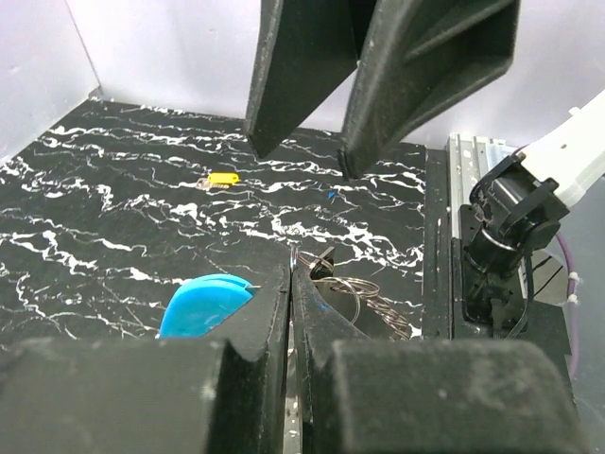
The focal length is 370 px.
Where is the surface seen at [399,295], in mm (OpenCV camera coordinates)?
(129, 81, 459)

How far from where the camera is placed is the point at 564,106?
60.1cm

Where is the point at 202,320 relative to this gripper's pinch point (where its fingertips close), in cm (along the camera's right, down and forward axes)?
(-4.0, 2.3, 1.9)

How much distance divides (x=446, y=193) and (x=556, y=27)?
0.898ft

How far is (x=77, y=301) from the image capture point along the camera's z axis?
45.0 cm

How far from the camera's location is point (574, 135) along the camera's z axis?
0.359 meters

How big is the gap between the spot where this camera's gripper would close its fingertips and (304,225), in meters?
0.388

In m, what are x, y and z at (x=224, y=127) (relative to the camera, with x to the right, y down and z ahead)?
(-0.136, -0.196, 0.706)

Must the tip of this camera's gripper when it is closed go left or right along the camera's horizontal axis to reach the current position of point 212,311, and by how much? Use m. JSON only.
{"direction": "left", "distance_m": 0.035}

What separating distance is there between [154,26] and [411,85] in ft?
2.310

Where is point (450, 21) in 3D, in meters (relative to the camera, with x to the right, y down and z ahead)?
(0.049, -0.066, 0.116)

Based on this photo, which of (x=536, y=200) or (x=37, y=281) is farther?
(x=37, y=281)

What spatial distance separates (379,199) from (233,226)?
227mm

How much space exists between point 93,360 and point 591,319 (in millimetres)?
560

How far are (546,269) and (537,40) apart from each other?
338 mm

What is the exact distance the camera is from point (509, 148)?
664 millimetres

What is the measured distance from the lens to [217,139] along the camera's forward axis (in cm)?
67.9

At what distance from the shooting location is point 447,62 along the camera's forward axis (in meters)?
0.131

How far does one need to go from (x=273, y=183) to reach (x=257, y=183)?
0.026m

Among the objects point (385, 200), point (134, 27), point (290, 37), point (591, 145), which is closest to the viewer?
point (290, 37)

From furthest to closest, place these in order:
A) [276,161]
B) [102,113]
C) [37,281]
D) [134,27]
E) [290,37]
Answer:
[102,113], [134,27], [276,161], [37,281], [290,37]

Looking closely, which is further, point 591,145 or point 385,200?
point 385,200

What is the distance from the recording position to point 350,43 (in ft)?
0.538

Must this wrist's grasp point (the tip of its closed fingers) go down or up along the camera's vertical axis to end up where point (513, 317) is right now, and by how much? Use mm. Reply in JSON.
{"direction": "down", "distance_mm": 85}

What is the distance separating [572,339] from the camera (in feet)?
1.384

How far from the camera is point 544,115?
2.031ft

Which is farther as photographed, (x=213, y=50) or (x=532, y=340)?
(x=213, y=50)
